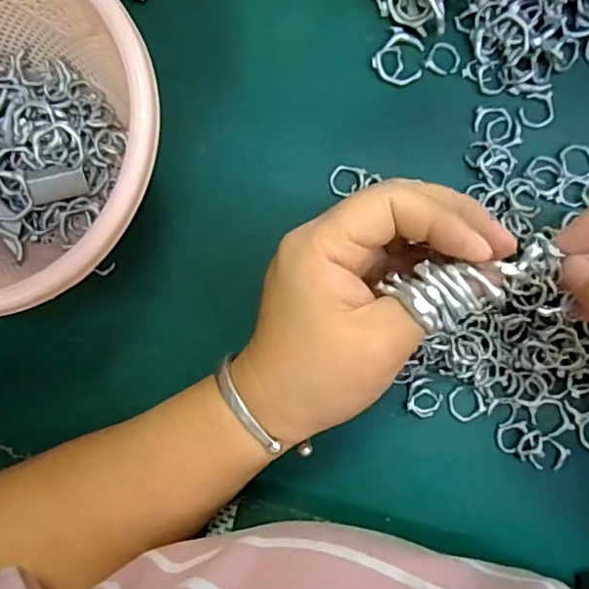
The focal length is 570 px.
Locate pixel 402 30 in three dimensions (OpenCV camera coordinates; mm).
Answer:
(54, -134, 297)

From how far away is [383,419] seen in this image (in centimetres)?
29.8

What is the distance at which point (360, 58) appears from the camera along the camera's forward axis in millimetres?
301

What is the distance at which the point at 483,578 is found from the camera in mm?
224

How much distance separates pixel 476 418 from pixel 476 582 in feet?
0.308

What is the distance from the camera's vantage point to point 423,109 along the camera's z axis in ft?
0.988

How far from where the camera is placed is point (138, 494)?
233 millimetres

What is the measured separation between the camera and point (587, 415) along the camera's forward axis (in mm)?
295

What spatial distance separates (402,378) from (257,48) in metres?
0.188

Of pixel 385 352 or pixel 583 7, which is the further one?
pixel 583 7

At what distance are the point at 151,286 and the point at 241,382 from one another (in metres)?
0.099

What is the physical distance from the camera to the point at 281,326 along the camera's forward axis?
0.708 ft

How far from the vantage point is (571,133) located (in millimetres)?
302

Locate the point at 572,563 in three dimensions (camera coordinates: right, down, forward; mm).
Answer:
(139, 135, 296)

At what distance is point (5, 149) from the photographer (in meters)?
0.283

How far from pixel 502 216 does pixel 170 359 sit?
7.25 inches

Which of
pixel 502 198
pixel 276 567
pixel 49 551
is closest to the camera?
pixel 276 567

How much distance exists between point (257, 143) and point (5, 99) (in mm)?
128

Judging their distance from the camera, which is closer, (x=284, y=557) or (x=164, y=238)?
(x=284, y=557)

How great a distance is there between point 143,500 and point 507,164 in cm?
23.7

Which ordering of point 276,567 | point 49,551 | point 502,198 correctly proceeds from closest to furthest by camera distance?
point 276,567 → point 49,551 → point 502,198

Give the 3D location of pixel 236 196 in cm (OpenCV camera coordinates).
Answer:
(-3.1, -5.2, 30.2)

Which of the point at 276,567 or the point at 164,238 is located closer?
the point at 276,567
